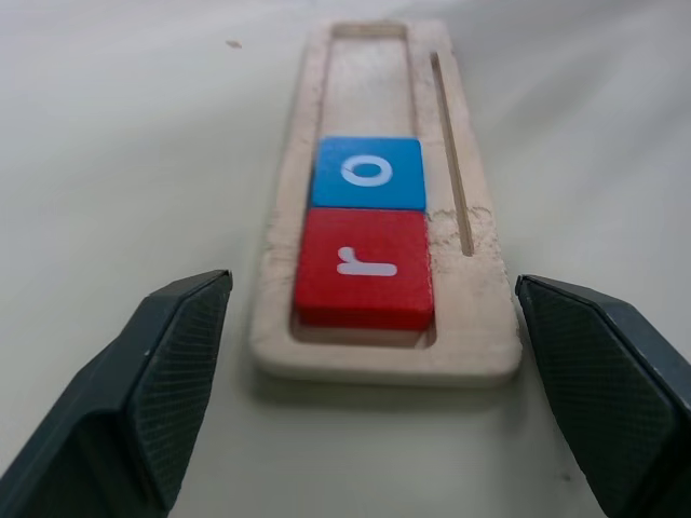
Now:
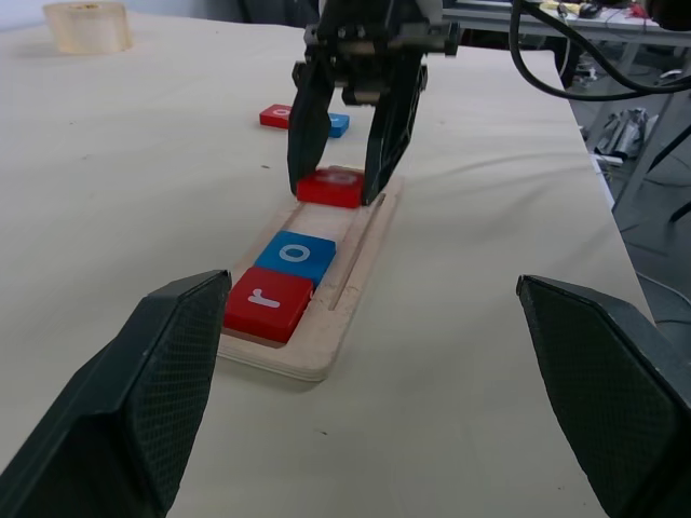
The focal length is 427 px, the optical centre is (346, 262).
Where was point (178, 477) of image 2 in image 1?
on the gripper
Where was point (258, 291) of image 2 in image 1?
moved
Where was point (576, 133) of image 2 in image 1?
out of view
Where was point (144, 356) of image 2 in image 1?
on the gripper
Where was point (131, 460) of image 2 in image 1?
on the gripper
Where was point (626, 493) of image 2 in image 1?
on the gripper
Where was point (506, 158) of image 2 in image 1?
out of view
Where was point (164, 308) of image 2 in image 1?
on the gripper
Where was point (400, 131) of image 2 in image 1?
out of view
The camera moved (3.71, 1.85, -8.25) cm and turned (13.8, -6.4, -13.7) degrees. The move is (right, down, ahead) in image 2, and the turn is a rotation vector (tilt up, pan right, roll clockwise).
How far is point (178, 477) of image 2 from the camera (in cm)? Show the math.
In image 1: it moves with the camera, so can't triangulate
Depth: about 7.4 cm
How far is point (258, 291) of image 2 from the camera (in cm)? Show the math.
In image 1: it moved, so can't triangulate
Depth: about 18.8 cm
